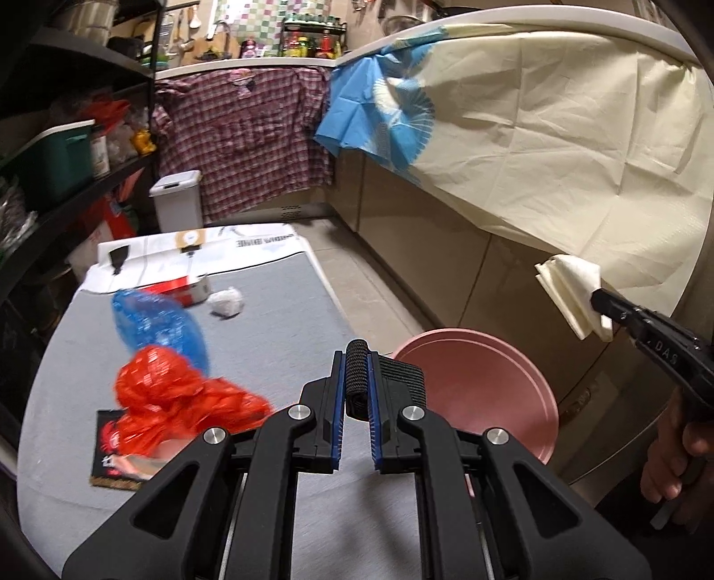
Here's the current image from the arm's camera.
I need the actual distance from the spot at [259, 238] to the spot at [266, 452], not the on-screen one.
Best guess: 470 millimetres.

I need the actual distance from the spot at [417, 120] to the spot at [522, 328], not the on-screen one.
Best guess: 479 millimetres.

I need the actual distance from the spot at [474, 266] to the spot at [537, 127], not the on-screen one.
Best guess: 313 millimetres.

